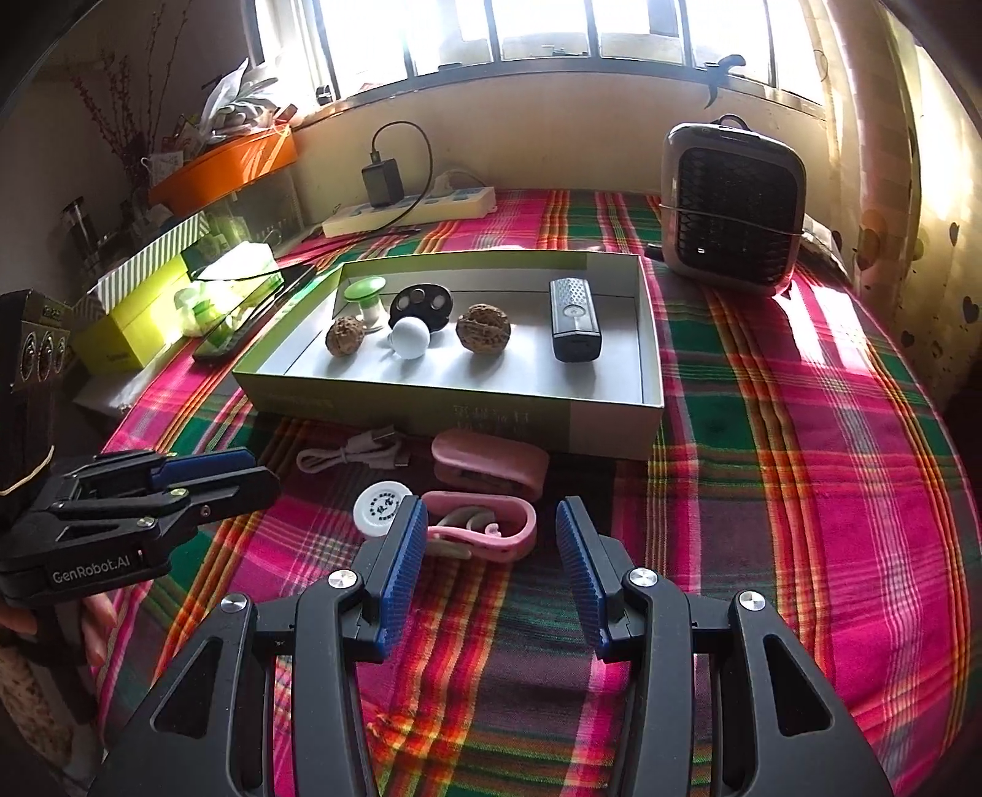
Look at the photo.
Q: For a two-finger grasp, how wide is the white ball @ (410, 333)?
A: 1.0 inches.
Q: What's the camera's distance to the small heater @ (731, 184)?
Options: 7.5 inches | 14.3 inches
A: 7.5 inches
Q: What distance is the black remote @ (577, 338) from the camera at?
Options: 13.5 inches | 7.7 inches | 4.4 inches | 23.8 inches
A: 7.7 inches
